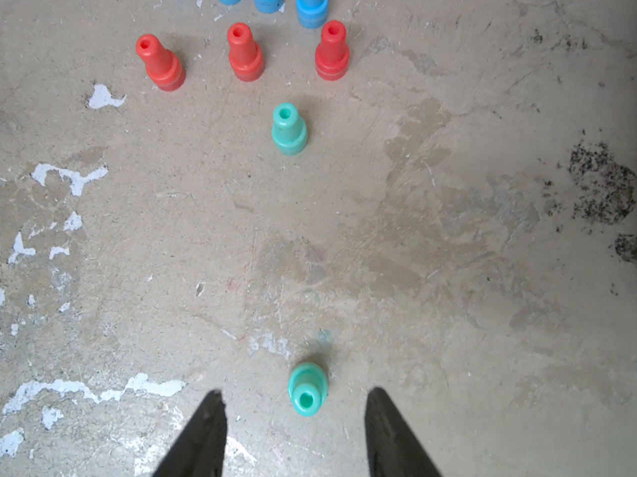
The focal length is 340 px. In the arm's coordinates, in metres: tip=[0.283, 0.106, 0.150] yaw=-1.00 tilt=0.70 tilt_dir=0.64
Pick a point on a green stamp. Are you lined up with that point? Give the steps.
Green stamp: at (306, 389)
Spot straight below the gripper: (307, 347)
Offset right in the picture ≈ -0.001 m
Offset up in the picture ≈ -0.017 m
Picture right, in the arm's axes = (cos(yaw), sin(yaw)) = (cos(-1.00), sin(-1.00)) = (0.540, -0.841)
Picture up, in the arm's axes = (-sin(yaw), cos(yaw)) = (0.841, 0.540)
Move = offset right · picture right + offset up · picture up = -0.001 · (0.540, -0.841) + (-0.017) · (0.841, 0.540) = (-0.015, -0.008) m
Goal = tip + move = (0.283, 0.106) + (-0.015, -0.008) = (0.268, 0.098) m
Distance to move = √((-0.015)² + (-0.008)²) = 0.017 m
Lined up (within 0.02 m)? 0.017 < 0.02, so yes
